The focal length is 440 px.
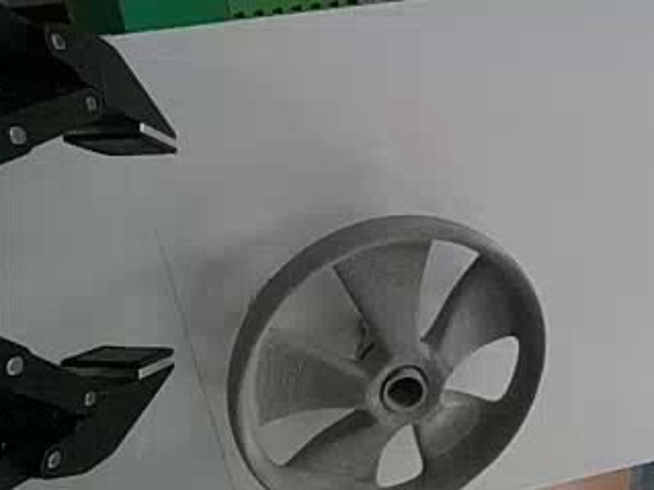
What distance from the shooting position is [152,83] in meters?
0.388

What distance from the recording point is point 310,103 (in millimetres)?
401

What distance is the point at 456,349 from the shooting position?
380 mm

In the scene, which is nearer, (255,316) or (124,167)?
(255,316)

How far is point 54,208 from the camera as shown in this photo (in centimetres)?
41.4

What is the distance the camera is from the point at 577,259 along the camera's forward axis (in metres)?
0.467

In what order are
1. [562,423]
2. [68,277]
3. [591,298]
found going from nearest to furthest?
[68,277]
[591,298]
[562,423]

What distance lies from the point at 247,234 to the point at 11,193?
205mm

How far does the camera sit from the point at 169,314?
452 mm

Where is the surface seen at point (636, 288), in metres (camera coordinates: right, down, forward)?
(0.360, 0.050, 0.484)

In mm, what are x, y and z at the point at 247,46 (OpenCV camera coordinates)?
(-67, -170, 384)

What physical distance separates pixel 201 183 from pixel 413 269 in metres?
0.210

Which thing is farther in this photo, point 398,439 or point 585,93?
point 398,439

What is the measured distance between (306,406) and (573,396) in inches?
14.32

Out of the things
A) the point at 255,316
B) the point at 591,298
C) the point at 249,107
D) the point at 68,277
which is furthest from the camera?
the point at 591,298

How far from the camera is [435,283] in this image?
18.20 inches

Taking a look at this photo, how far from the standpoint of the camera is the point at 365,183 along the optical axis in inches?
16.78

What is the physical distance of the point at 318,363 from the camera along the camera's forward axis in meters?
0.357

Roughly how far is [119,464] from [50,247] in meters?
0.253

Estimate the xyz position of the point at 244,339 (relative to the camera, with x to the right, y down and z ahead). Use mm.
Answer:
(-58, 68, 324)

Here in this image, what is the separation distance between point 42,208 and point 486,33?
43.0 cm

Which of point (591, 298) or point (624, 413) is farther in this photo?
point (624, 413)

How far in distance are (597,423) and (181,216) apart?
1.837 ft
